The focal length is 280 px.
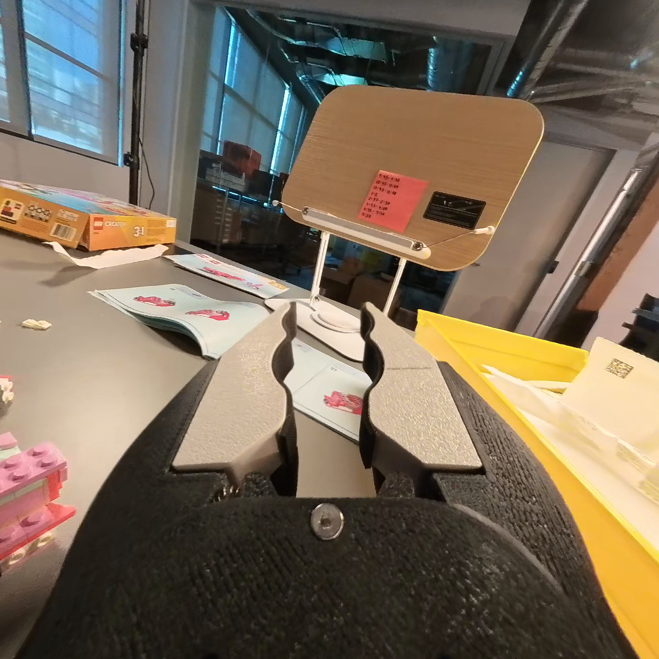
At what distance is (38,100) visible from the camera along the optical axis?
89.15 inches

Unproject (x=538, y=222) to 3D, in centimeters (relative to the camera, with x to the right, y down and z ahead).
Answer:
(254.3, -130.4, 336.1)

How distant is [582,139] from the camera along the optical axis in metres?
2.951

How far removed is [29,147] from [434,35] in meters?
3.405

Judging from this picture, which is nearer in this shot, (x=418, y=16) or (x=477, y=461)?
(x=477, y=461)

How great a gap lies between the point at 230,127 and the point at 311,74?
4.556ft

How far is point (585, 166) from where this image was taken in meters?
3.102

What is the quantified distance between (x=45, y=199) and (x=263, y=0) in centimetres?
337.8

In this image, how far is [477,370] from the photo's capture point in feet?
0.597

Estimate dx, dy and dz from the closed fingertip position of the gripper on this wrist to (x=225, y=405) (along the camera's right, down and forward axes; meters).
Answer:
(-0.029, 0.035, -0.075)

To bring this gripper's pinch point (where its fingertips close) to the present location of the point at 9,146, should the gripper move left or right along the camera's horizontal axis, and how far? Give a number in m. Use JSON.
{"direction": "left", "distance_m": 2.498}

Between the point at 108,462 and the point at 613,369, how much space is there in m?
0.333

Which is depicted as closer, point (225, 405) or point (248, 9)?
point (225, 405)

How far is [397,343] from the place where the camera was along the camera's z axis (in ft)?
0.338

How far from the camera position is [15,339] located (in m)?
0.230

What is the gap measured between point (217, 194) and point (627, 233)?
409.7 centimetres

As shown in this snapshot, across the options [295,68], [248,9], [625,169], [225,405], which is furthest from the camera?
[295,68]

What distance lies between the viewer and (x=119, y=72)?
267.3 cm

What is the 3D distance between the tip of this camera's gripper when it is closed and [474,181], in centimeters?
34.4

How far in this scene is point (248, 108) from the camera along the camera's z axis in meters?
4.295

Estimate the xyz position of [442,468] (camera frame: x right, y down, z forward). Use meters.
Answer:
(0.026, 0.032, 0.063)

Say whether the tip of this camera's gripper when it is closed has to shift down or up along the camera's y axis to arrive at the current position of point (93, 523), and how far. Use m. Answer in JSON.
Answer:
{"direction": "down", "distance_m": 0.051}

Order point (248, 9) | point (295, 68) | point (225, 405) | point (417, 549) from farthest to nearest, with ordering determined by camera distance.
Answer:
point (295, 68), point (248, 9), point (225, 405), point (417, 549)

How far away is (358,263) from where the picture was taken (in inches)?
132.83

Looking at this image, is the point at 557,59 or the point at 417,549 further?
the point at 557,59

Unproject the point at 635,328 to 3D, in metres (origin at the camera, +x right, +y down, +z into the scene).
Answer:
(2.231, -0.006, 2.018)

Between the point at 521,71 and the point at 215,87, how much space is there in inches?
139.14
